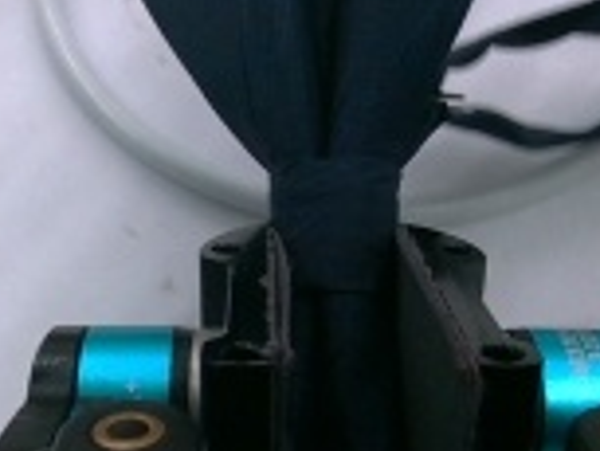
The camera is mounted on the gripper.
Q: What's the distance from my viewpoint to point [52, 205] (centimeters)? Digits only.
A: 15.1
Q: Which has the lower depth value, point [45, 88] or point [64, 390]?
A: point [64, 390]
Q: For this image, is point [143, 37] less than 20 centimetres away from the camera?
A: Yep
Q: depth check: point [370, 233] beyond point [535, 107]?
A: Nope
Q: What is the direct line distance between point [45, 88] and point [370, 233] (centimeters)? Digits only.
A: 9.6
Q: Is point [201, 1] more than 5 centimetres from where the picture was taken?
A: Yep
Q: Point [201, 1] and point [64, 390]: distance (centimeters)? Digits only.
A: 4.3
